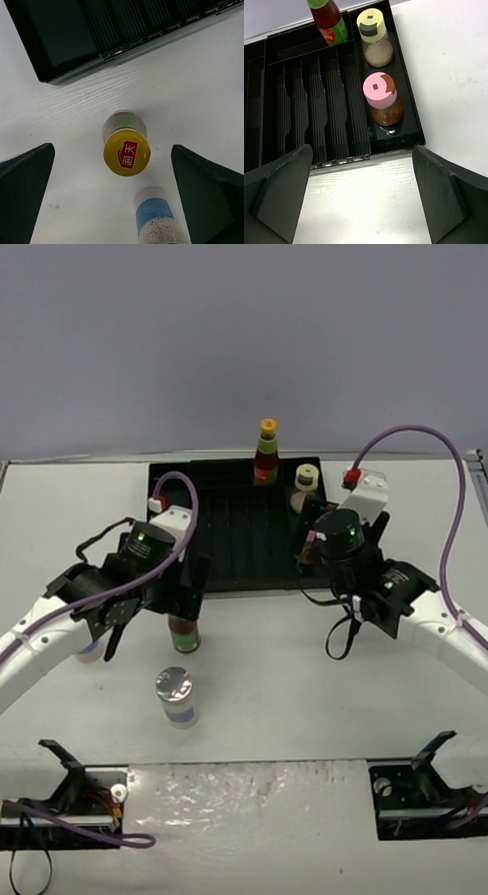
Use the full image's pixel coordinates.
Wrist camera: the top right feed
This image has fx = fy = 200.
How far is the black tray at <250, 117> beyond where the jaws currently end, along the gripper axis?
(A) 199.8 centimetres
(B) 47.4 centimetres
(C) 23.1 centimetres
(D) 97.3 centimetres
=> C
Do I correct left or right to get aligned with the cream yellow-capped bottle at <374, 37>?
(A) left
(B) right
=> B
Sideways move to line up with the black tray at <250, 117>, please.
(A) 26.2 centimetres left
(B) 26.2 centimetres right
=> A
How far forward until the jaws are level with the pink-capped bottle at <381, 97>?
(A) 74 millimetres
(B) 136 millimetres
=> B
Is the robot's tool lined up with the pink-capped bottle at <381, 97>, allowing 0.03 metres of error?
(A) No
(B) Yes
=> A
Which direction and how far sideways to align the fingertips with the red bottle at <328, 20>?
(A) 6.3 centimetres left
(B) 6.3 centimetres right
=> A
